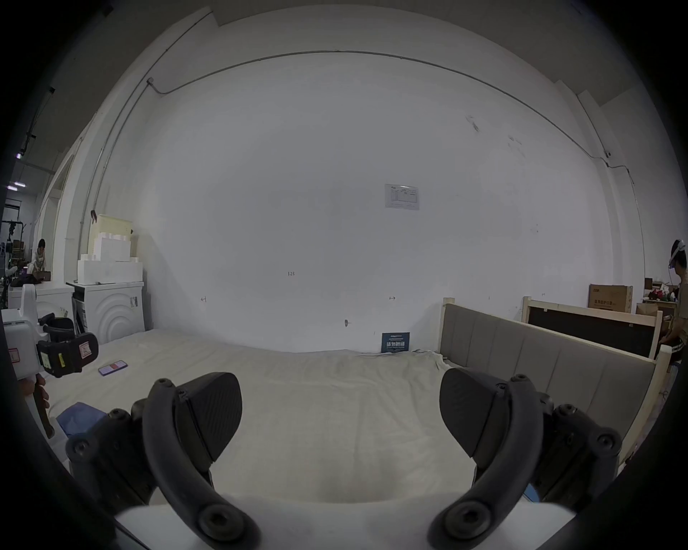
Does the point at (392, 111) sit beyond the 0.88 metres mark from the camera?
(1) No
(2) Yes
(2)
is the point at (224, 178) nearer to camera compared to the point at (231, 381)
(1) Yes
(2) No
(2)
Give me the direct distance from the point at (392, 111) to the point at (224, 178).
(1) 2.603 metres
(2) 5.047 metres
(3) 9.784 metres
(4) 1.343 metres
(4)
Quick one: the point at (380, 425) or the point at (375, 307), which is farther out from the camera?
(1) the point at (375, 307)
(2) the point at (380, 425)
(1)
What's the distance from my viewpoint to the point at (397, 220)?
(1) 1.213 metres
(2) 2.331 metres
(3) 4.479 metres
(1)
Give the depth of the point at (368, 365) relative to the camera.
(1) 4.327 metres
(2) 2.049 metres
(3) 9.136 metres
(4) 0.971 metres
(4)
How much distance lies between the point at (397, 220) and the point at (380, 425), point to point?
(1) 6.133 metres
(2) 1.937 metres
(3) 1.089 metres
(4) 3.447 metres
(3)
